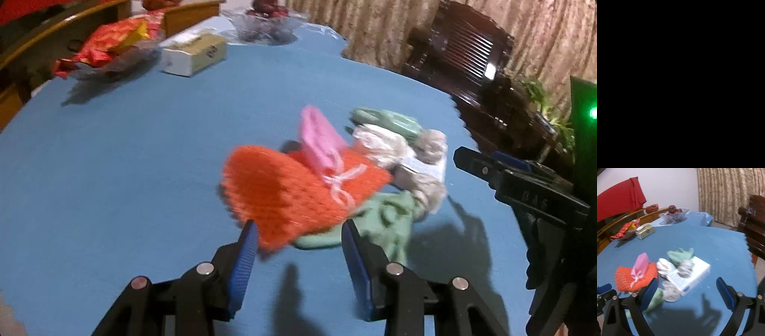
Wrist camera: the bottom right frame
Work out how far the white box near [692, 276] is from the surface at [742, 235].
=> 36.1 cm.
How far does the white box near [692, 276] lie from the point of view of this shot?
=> 17.5 cm.
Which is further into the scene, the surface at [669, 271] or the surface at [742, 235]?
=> The surface at [742, 235].
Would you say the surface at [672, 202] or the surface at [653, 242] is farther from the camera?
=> The surface at [672, 202].
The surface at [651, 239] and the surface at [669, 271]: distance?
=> 32.3 cm.
